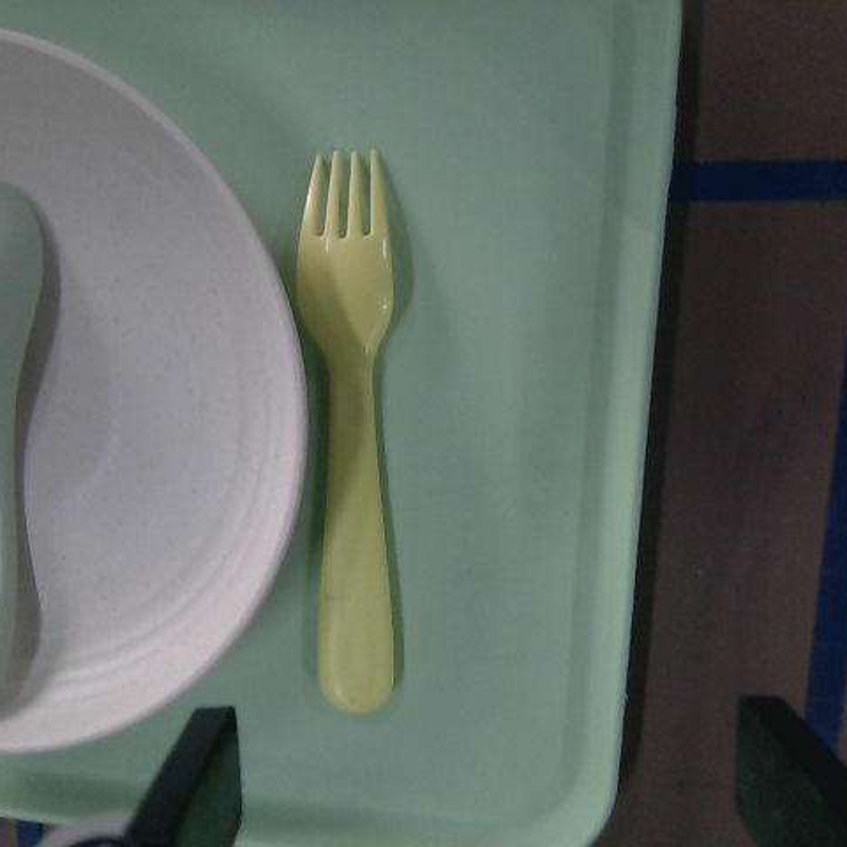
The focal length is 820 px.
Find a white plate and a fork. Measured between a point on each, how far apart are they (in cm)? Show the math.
White plate: at (164, 459), depth ~ 23.3 cm
Fork: at (344, 277), depth ~ 21.2 cm
Gap across the image ~ 7.2 cm
Depth gap = 23.3 - 21.2 = 2.1 cm
Distance = sqrt(gap across the image**2 + depth gap**2) = sqrt(7.2**2 + 2.1**2) = 7.5 cm
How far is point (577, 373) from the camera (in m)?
0.22
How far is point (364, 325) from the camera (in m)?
0.21
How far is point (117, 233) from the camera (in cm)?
22.3
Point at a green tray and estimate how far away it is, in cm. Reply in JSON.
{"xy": [517, 115], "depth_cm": 21.0}
